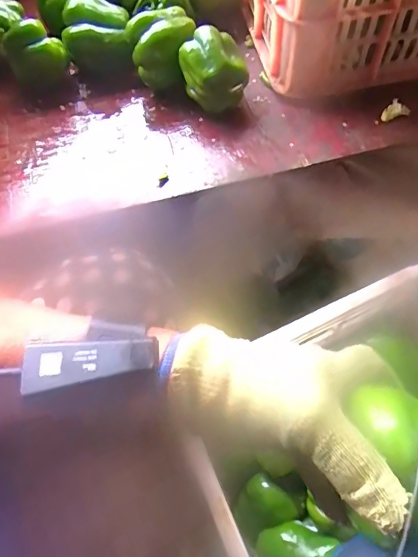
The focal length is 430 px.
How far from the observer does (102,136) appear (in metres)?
0.527

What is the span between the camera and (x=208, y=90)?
0.525 metres

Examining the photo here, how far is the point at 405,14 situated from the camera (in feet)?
1.557

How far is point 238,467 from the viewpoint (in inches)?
19.25

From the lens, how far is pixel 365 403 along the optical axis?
264 mm

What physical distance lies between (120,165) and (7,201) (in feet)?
0.459

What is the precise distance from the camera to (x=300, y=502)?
1.559 ft

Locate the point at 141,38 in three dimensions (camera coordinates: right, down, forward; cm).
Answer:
(-8.2, -29.2, 52.3)

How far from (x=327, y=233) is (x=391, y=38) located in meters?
0.241

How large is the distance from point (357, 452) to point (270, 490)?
294 millimetres

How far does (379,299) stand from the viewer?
521 millimetres

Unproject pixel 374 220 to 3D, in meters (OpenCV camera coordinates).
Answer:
(0.223, -0.079, 0.580)

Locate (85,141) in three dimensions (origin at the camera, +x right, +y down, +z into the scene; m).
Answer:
(-0.152, -0.168, 0.529)

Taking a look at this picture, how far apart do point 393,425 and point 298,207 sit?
427mm

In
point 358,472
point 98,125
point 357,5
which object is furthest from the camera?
point 98,125

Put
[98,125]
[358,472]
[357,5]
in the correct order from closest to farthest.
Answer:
1. [358,472]
2. [357,5]
3. [98,125]

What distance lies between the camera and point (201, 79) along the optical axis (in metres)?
0.514

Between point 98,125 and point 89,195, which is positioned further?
point 98,125

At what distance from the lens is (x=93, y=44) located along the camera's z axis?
22.28 inches

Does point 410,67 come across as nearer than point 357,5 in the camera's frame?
No

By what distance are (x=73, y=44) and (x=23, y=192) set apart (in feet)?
0.703

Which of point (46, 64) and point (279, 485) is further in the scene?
point (46, 64)

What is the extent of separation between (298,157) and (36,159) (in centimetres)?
32.6
